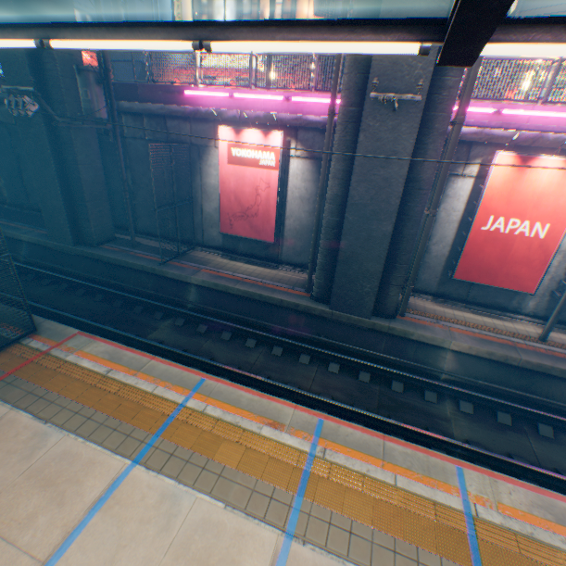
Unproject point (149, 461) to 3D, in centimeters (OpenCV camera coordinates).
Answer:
(-249, 335, 560)

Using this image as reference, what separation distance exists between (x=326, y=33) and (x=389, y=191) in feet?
21.2

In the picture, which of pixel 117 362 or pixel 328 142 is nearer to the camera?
pixel 117 362

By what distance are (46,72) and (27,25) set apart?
10.7 meters

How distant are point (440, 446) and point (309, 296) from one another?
6182 millimetres

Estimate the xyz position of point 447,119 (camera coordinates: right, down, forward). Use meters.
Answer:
(4.42, -4.40, 7.87)

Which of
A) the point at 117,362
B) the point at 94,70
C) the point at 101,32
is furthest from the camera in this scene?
the point at 94,70

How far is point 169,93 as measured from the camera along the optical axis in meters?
12.7

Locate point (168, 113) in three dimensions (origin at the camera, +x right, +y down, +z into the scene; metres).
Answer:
(-4.88, -7.22, 12.55)

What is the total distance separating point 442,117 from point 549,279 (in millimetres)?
7323

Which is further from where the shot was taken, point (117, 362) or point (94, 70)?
point (94, 70)

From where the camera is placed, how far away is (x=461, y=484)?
5.69 m

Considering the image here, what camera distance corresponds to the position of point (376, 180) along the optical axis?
28.3 feet

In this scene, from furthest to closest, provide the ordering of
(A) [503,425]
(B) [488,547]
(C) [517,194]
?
(C) [517,194] > (A) [503,425] > (B) [488,547]

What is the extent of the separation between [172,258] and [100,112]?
6.14 m

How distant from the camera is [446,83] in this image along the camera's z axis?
7519mm

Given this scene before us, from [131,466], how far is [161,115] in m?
13.0

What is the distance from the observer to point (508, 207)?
9.53 meters

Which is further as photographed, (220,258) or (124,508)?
(220,258)

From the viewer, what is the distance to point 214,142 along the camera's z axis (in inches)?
495

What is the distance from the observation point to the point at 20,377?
7097 mm

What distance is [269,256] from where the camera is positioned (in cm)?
1400

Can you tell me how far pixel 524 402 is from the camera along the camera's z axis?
946cm
